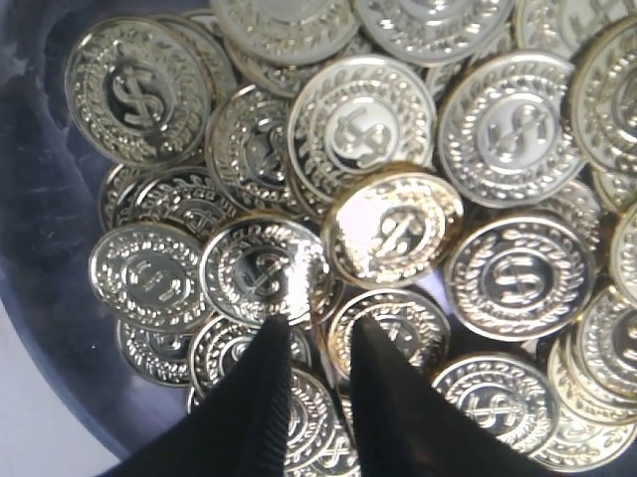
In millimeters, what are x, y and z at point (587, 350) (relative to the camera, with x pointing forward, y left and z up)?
(124, -68, -33)

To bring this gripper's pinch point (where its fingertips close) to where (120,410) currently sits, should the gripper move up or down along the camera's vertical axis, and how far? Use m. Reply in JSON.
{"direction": "down", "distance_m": 0.021}

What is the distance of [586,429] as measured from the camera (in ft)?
0.43

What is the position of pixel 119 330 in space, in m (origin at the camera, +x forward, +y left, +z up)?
(0.137, 0.055, -0.031)

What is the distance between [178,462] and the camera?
62 millimetres

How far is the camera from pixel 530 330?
0.12m

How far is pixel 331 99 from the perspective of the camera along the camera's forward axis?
0.11 metres

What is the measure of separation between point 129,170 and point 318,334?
0.07 metres

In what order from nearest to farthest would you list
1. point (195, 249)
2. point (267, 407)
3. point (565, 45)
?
point (267, 407) → point (565, 45) → point (195, 249)

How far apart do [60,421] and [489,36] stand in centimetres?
16.3

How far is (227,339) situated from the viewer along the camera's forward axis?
133 mm

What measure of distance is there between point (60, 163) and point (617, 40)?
0.13m

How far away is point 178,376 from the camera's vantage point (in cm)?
13.9

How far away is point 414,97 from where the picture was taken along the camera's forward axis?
0.11 m

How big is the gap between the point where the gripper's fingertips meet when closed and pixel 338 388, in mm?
25

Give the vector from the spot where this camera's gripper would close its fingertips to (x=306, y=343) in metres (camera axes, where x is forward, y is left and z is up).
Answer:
(0.014, 0.005, 0.000)

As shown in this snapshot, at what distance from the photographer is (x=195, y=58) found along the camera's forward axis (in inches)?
4.37

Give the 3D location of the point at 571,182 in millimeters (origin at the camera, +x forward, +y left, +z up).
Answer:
(113, -58, 8)

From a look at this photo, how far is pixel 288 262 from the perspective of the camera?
0.398 feet

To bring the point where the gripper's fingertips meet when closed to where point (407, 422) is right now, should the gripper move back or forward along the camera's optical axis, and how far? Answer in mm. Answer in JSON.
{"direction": "back", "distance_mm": 48}

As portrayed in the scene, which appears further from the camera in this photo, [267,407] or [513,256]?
[513,256]

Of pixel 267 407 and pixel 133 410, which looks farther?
pixel 133 410

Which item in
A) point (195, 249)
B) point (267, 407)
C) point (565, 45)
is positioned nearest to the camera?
point (267, 407)

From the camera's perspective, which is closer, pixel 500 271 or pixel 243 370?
pixel 243 370

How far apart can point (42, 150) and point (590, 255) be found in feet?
0.43
